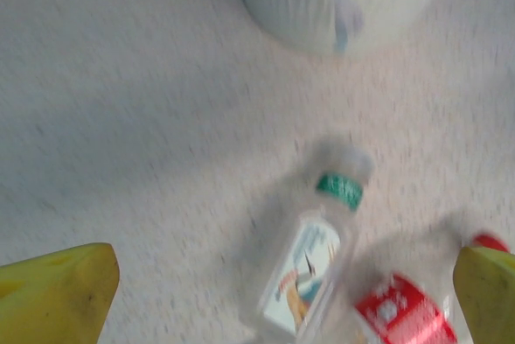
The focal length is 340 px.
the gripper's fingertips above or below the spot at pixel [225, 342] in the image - above
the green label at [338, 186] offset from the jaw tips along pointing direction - 16.3 cm
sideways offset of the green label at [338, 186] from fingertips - 4.4 cm to the right
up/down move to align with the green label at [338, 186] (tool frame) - 8.8 cm down
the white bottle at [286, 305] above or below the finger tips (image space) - below
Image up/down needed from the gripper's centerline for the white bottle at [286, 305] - down
